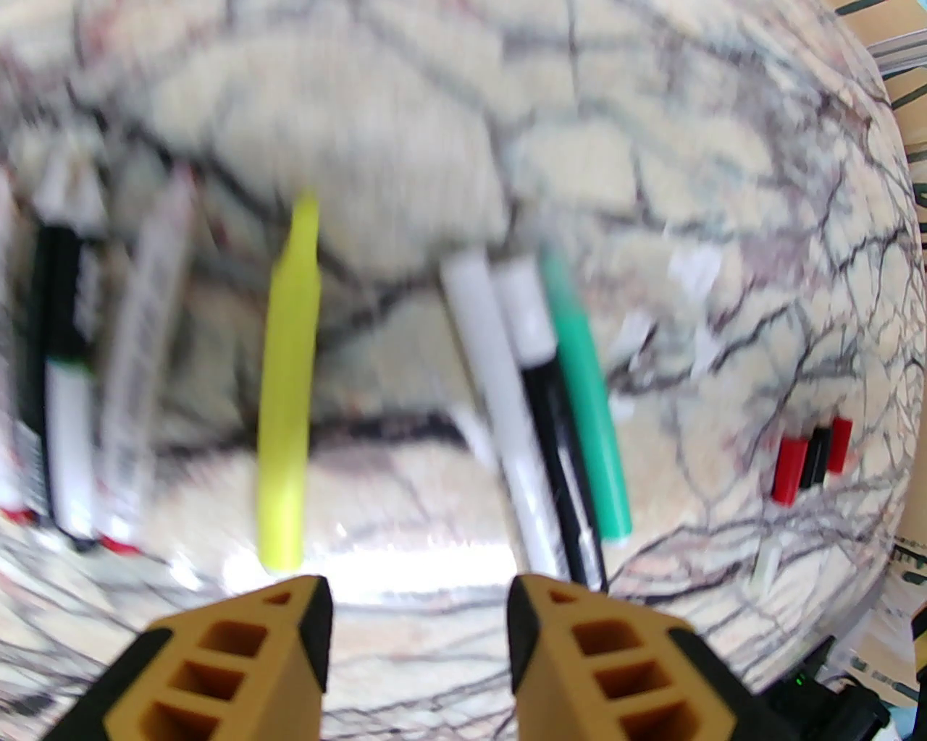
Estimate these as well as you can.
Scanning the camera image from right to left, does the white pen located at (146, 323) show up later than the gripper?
yes
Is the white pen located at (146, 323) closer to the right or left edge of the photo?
left
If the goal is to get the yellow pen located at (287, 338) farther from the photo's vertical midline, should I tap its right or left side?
right
